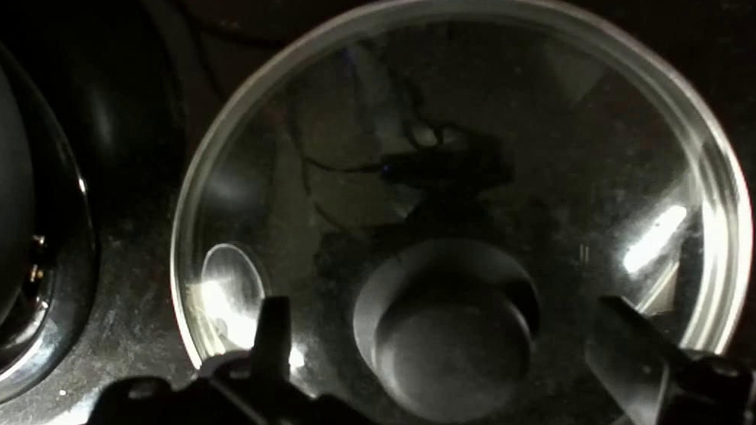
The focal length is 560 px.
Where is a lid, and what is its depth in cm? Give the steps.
Position in the image: (466, 172)
Edges: (178, 207), (750, 217)
Apparent size = √((750 - 178)² + (217 - 207)²) = 572 px
Actual size ≈ 20.2 cm
Distance from the camera = focal length · actual size / apparent size = 560 · 20.2 / 572 = 19.8 cm
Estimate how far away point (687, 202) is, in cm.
19.4
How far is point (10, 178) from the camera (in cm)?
16.3
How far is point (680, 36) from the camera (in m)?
0.178
